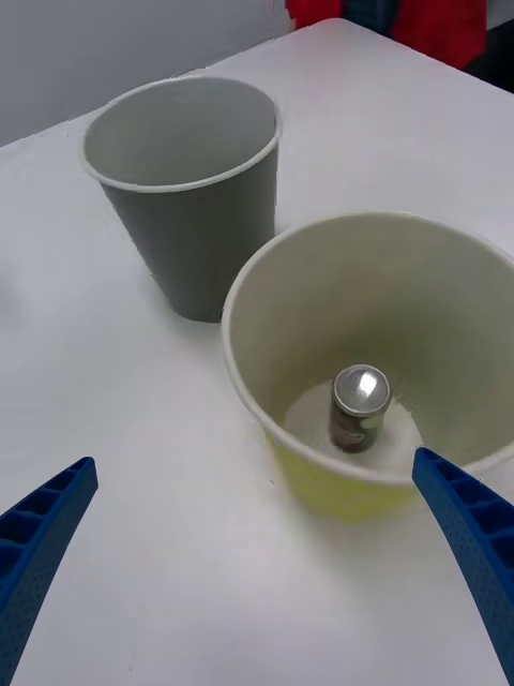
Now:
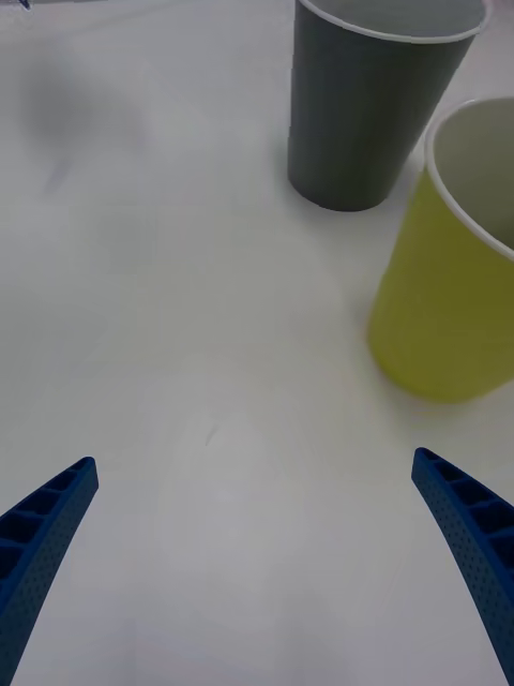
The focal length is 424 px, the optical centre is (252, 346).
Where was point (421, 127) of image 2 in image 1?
[266, 230]
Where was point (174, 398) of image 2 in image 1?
[85, 617]
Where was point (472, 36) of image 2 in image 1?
[271, 152]
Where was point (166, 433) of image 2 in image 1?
[82, 667]
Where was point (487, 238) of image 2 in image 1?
[294, 447]
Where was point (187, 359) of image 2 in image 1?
[94, 561]
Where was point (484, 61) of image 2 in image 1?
[337, 106]
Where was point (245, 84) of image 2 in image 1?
[108, 208]
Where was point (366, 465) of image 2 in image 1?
[306, 628]
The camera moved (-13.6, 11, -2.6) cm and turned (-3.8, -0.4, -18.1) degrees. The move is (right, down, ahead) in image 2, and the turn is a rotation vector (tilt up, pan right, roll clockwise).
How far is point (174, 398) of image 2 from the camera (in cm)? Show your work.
Match in image 1: (85, 617)
Lens distortion: small
Without the rotation = (85, 617) rotated by (3.8, 0.4, 18.1) degrees = (25, 517)
Shift in x = 25 - 174 = -149 px
Pixels from centre = 25 - 252 = -227 px
Depth = (focal length * move right - pixels from centre * move ahead) / shift = (424 * (-13.6) - (-227) * (-2.6)) / (-149) = (-5766.4 - 590.2) / (-149) = -6356.6 / (-149) = 42.7 cm
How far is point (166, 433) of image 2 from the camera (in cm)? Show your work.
Match in image 1: (82, 667)
Lens distortion: too large to triangulate
Depth ≈ 39.9 cm
